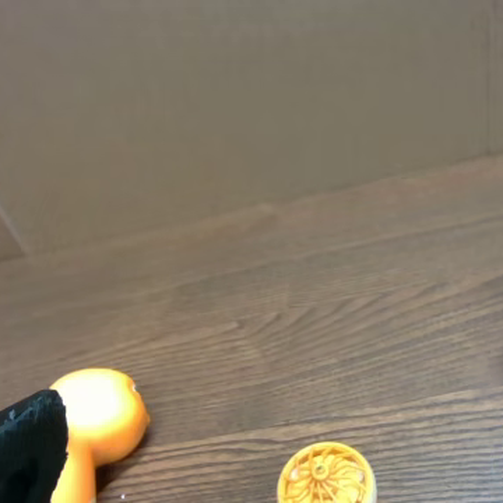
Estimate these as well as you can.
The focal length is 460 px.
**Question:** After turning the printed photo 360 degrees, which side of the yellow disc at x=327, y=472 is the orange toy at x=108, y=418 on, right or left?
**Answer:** left

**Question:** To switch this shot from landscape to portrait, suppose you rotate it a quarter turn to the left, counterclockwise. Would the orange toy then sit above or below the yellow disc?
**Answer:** below

